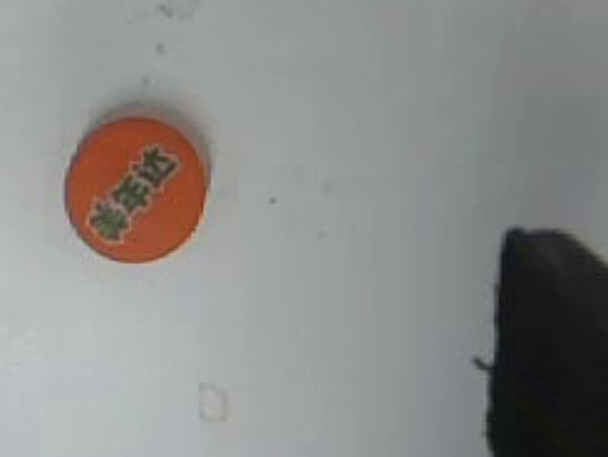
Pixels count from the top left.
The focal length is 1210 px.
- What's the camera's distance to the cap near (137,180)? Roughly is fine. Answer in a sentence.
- It's 0.24m away.
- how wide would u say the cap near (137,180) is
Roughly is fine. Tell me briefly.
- Around 0.03m, I'd say.
